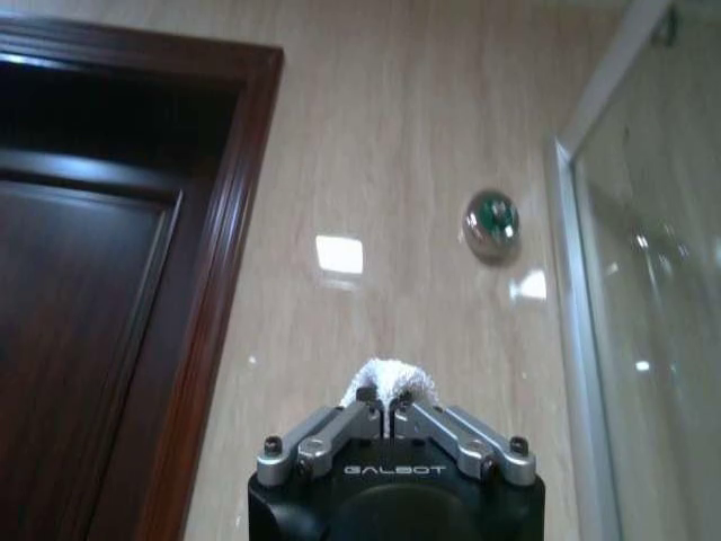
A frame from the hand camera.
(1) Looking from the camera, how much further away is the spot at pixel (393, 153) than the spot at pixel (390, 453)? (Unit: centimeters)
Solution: 50.4
